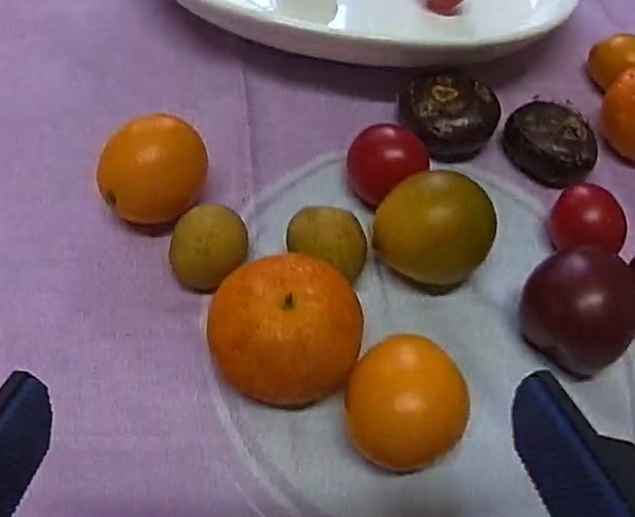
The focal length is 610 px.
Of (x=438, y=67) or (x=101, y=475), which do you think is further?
(x=438, y=67)

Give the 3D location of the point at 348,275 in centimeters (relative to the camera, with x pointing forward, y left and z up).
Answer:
(19.4, -1.0, -0.6)

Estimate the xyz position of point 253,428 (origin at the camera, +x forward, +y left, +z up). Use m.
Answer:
(0.173, 0.018, -0.050)

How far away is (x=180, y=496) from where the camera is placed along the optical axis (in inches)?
6.29

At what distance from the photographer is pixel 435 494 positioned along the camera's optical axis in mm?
167

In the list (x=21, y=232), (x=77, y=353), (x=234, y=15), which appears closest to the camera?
(x=77, y=353)

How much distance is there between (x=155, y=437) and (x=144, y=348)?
0.098ft

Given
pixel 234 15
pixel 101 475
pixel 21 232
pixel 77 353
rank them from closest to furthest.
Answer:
1. pixel 101 475
2. pixel 77 353
3. pixel 21 232
4. pixel 234 15

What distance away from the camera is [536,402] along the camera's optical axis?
0.105m

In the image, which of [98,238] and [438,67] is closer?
[98,238]

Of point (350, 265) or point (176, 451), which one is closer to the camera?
point (176, 451)

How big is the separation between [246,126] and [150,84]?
0.052 metres

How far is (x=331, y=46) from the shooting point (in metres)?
0.235

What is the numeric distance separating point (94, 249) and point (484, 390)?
0.140 m

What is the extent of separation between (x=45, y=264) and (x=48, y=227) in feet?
0.055

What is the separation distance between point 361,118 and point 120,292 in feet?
0.405

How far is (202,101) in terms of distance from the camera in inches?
9.78

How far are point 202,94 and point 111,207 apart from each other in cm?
7.7

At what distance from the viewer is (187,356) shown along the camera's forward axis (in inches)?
7.28

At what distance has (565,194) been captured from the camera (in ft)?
0.704

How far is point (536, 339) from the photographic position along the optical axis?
0.619 feet

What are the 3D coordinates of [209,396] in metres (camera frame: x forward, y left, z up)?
(0.178, 0.032, -0.042)

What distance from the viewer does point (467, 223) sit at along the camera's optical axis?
0.622 ft
